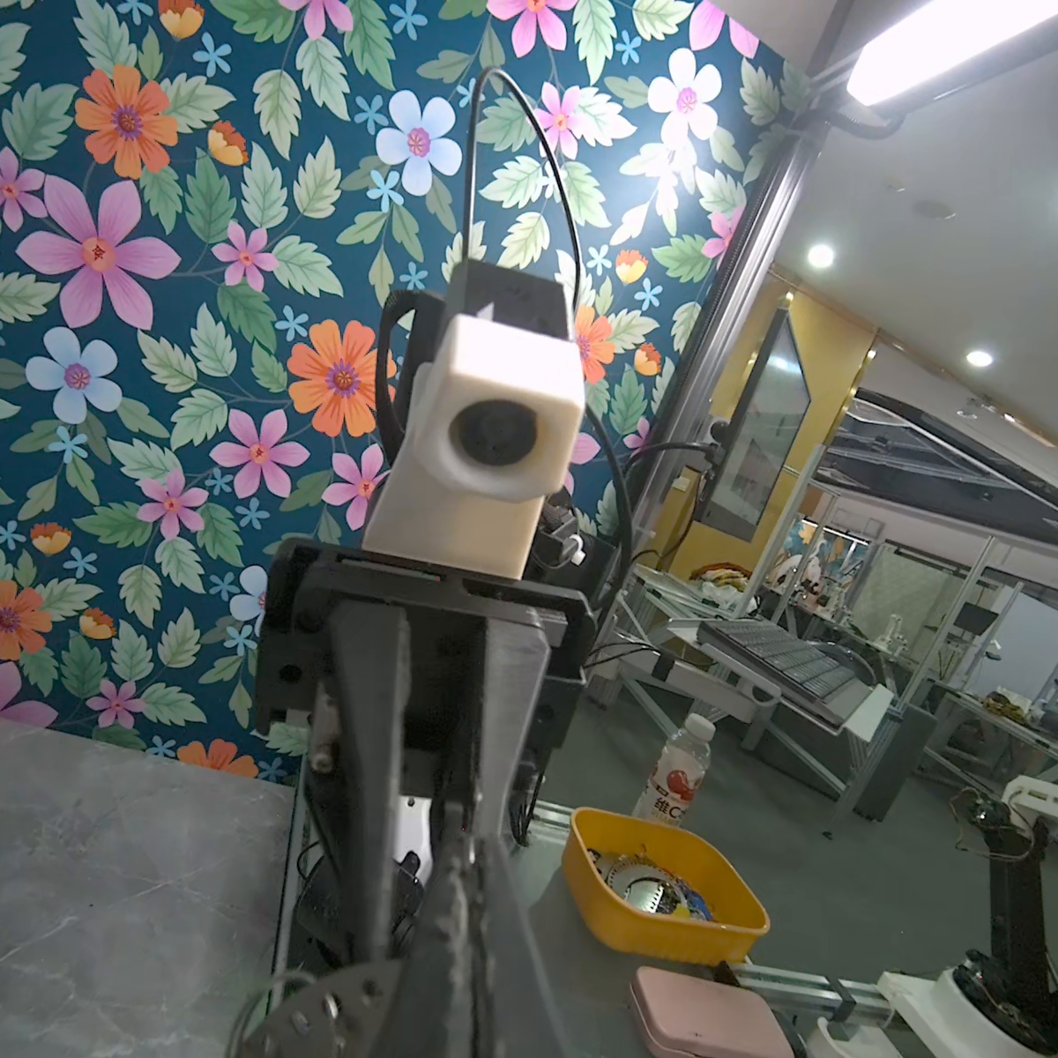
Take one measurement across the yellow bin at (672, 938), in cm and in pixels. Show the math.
Actual size ≈ 25.6 cm
Edge pixels: (563, 869), (768, 918)
Size in pixels = √((768 - 563)² + (918 - 869)²) = 211 px
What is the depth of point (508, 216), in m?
0.64
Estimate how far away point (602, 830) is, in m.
0.78
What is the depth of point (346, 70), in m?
0.58
